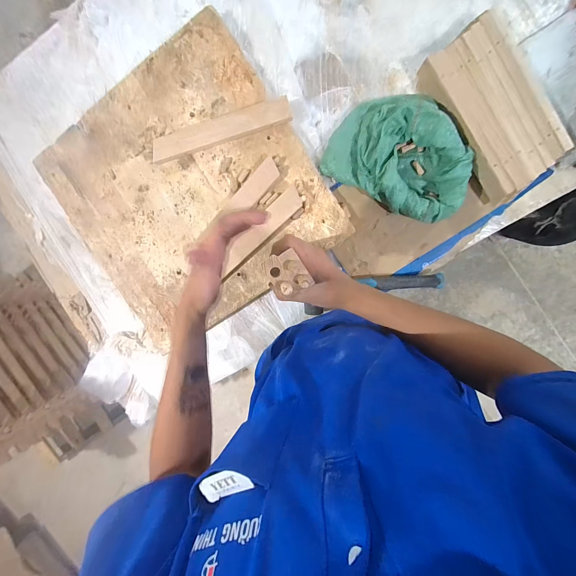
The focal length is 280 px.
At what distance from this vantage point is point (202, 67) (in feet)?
2.065

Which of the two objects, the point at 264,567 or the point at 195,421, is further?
the point at 195,421

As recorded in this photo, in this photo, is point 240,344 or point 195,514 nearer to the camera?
point 195,514

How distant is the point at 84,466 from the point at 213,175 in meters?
2.160

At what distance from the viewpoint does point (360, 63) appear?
24.99 inches

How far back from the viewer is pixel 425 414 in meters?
0.237

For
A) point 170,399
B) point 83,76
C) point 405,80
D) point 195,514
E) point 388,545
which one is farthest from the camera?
point 83,76

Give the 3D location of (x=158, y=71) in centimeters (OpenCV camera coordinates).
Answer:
(-29.6, -49.8, 63.7)

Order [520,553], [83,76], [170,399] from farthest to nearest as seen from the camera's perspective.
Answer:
[83,76] > [170,399] > [520,553]

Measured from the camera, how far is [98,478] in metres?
1.800

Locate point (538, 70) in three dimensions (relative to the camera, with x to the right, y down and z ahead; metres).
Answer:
(0.547, -0.474, 0.605)

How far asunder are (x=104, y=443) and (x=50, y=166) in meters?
1.765

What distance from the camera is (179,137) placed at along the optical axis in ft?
2.142

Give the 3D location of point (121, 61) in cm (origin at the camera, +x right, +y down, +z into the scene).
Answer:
(-41.0, -55.8, 68.2)

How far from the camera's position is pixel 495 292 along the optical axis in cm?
138.8

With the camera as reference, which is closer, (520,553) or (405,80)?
(520,553)

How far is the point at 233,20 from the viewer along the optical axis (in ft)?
2.115

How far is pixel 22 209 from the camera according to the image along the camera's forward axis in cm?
75.8

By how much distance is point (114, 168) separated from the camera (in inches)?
26.80

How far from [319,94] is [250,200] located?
29.7 centimetres

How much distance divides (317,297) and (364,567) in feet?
0.932

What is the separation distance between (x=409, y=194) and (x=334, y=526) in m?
0.601

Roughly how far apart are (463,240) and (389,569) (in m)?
0.673
